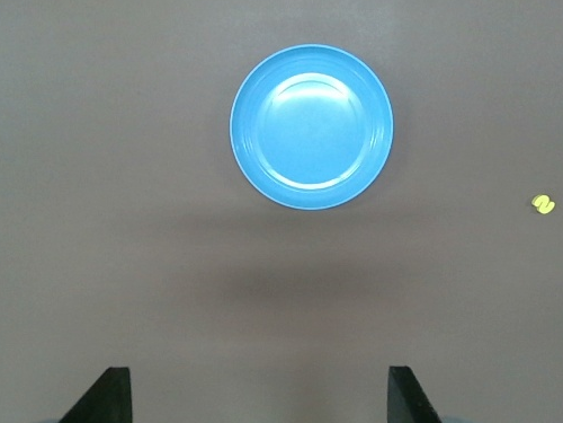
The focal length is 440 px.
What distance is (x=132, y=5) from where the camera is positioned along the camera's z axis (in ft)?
1.731

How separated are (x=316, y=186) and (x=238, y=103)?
0.142m

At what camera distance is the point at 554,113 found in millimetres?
528

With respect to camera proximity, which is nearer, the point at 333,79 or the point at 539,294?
the point at 333,79

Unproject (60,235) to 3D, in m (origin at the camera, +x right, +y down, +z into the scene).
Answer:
(-0.303, 0.032, 0.600)

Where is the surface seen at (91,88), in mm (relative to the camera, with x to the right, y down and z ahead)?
(-240, -155, 553)

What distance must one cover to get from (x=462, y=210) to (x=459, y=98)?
0.141 metres

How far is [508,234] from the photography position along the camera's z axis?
22.24 inches

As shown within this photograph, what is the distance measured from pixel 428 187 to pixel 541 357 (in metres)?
0.295

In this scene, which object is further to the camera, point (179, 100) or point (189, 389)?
point (189, 389)

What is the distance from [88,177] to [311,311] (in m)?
0.350

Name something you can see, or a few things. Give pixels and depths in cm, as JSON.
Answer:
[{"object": "blue plate", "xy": [310, 128], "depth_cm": 54.5}]

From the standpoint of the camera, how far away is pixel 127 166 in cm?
57.3

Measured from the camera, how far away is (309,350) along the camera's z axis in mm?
617

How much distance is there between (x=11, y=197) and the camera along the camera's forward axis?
0.592m

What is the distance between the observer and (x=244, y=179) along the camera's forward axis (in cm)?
56.9

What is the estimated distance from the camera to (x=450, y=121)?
0.538 m
